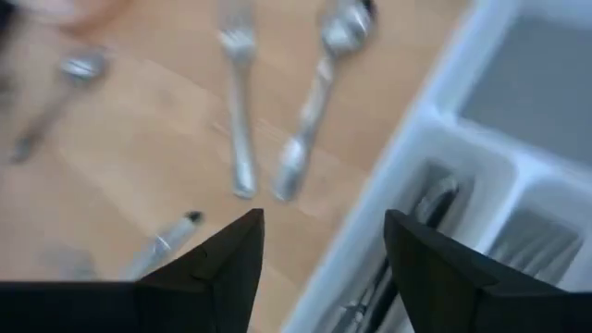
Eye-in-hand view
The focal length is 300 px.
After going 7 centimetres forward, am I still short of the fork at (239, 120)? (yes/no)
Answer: yes
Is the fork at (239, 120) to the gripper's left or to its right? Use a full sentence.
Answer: With respect to the fingers, the fork at (239, 120) is located on the left.
